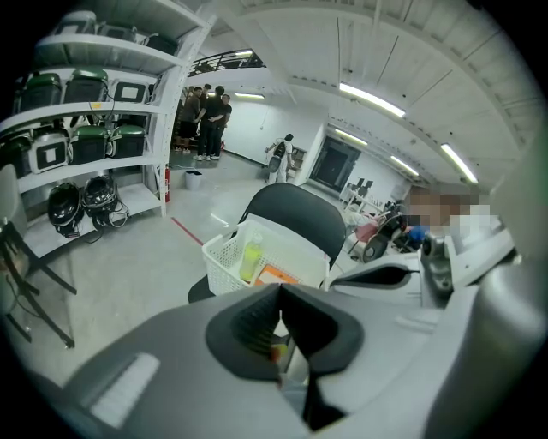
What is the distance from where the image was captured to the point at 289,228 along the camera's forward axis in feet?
1.791

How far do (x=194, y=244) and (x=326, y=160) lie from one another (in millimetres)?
6213

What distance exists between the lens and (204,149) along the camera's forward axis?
243.0 centimetres

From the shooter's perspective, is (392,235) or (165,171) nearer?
(165,171)

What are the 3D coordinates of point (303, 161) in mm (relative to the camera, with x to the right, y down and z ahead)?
(794, -1849, 3863)

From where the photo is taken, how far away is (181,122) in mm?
2149

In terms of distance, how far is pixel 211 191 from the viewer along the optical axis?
196.2 cm

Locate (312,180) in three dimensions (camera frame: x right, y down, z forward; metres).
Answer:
(1.646, -1.929, 6.085)

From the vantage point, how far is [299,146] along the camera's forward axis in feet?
12.426

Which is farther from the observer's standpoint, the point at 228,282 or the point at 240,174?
the point at 240,174

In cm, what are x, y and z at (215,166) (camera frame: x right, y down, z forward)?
(-125.2, -105.2, 231.0)

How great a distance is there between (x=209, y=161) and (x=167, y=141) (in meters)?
1.569

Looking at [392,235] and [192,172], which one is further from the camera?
[192,172]

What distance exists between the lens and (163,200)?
1016mm

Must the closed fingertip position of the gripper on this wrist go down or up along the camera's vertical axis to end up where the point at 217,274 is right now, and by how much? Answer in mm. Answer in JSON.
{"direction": "down", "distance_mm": 94}

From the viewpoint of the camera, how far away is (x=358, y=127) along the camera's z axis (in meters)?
3.447

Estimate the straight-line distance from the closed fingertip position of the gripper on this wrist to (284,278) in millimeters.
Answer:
411

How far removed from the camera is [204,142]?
7.710 ft

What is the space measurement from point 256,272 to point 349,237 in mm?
2363

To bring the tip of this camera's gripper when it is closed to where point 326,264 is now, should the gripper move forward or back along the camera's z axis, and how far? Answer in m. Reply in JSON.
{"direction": "forward", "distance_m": 0.316}

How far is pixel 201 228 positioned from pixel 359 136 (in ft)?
17.309

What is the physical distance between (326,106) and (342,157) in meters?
2.703

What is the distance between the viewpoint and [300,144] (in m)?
3.757

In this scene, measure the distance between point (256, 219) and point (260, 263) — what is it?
200mm

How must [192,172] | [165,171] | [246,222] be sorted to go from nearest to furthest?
[246,222]
[165,171]
[192,172]

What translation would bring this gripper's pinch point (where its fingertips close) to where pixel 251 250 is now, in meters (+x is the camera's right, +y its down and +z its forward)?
(-0.098, 0.050, 0.307)

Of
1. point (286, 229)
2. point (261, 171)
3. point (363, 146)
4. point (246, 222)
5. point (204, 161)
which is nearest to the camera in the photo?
point (246, 222)
